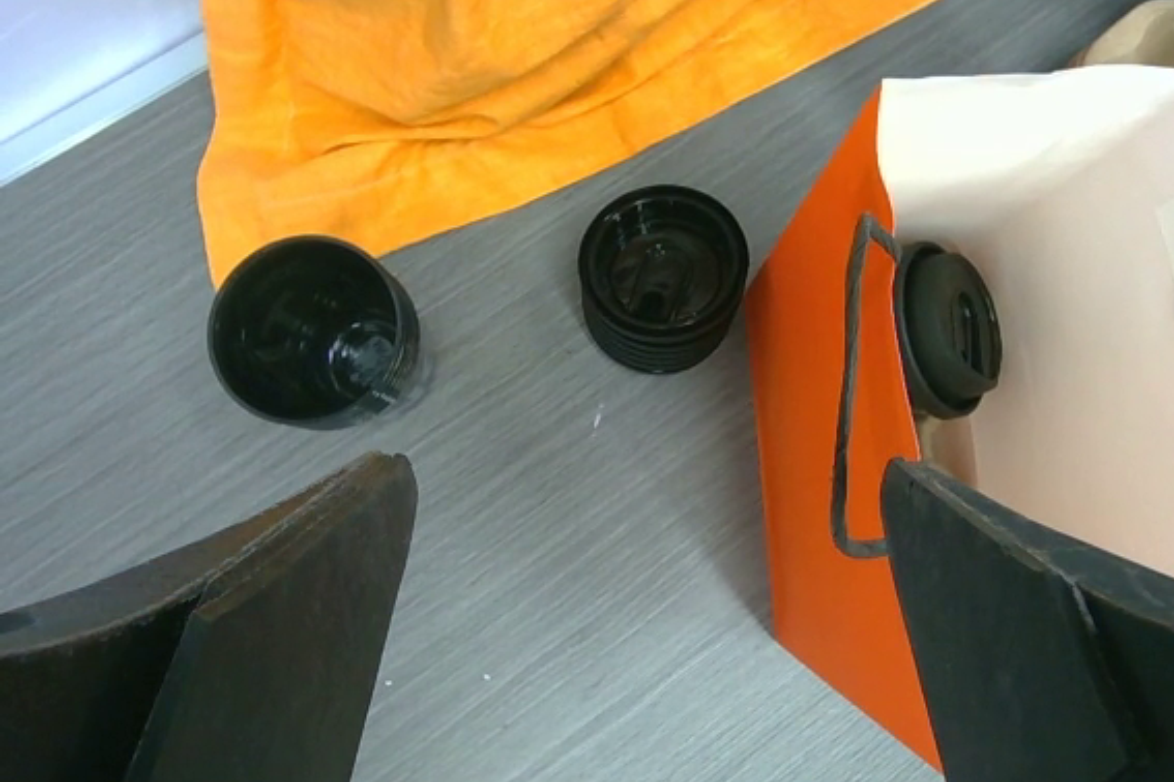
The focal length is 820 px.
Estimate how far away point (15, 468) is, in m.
0.472
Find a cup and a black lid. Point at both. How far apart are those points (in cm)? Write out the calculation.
Cup: at (311, 329), depth ≈ 43.7 cm
Black lid: at (665, 257), depth ≈ 44.8 cm
Gap across the image ≈ 19.5 cm
Depth gap = 44.8 - 43.7 = 1.1 cm
Total distance = √(gap across the image² + depth gap²) = √(19.5² + 1.1²) = 19.5 cm
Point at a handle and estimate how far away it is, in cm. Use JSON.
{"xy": [872, 230], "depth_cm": 24.7}
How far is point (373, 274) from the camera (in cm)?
39.2
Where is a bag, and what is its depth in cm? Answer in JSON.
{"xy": [1148, 427], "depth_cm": 31.4}
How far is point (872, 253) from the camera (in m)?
0.254
